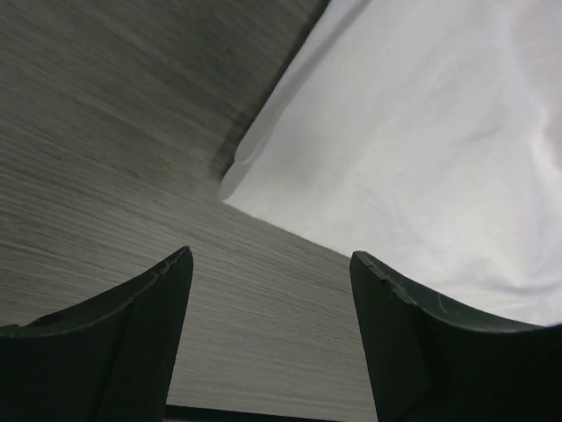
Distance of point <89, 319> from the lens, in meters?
0.073

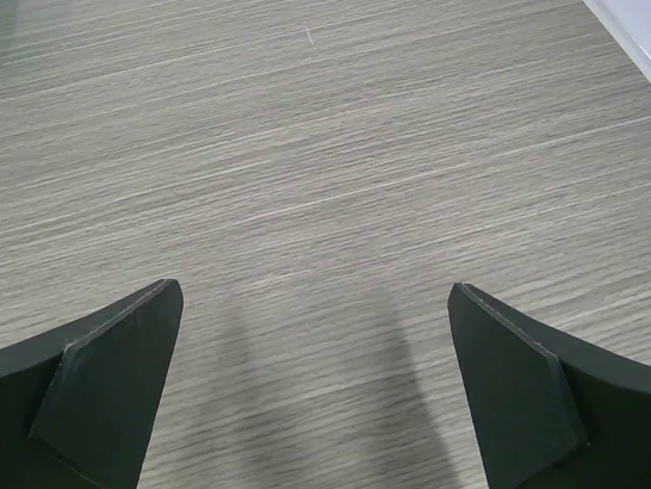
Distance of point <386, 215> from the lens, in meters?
0.236

